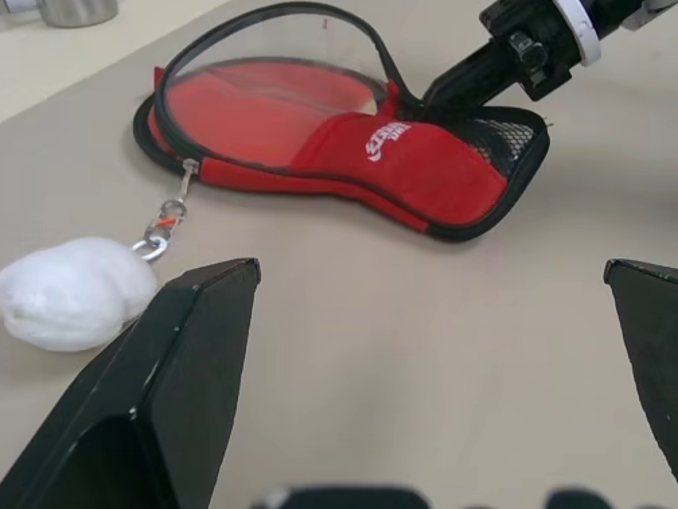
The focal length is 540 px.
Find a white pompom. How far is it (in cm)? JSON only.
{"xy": [66, 296], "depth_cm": 22.0}
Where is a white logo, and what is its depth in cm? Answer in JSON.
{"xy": [396, 128], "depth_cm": 33.1}
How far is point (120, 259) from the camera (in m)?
0.247
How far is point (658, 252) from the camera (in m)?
0.290
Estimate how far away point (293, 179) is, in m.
0.313
